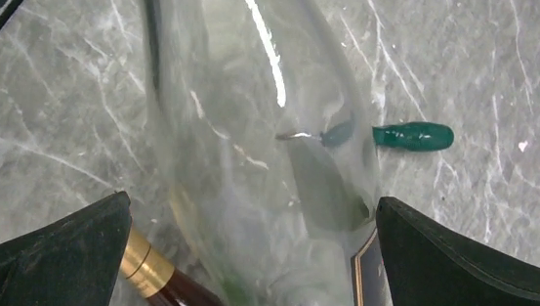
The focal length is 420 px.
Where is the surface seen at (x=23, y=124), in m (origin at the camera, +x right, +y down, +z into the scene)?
(-0.173, -0.020, 0.294)

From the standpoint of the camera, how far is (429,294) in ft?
0.328

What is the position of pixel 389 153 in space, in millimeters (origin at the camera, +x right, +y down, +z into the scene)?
(110, 1, 392)

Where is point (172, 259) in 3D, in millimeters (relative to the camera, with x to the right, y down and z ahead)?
(-79, 86, 343)

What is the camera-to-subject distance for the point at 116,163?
31.8cm

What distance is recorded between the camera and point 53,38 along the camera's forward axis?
0.291 meters

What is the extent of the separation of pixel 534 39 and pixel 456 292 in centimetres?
43.5

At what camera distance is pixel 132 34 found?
0.307 m

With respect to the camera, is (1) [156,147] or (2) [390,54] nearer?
(1) [156,147]

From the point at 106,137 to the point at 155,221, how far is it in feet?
0.248

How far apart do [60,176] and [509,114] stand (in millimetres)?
420

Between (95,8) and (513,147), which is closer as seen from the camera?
(95,8)

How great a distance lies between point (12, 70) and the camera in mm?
286

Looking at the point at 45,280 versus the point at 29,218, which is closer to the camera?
the point at 45,280

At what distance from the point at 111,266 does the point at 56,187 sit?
0.666 ft

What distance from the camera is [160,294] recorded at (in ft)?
0.957

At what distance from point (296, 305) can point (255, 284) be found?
0.021m

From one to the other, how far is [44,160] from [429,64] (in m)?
0.333

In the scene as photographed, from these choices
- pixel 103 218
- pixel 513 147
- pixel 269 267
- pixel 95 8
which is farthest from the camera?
pixel 513 147

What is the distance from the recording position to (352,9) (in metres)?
0.358

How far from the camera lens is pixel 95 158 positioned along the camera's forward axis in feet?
1.026

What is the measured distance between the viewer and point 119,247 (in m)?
0.141

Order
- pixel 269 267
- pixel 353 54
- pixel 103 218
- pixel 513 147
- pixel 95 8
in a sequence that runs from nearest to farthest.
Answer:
pixel 103 218 → pixel 269 267 → pixel 95 8 → pixel 353 54 → pixel 513 147
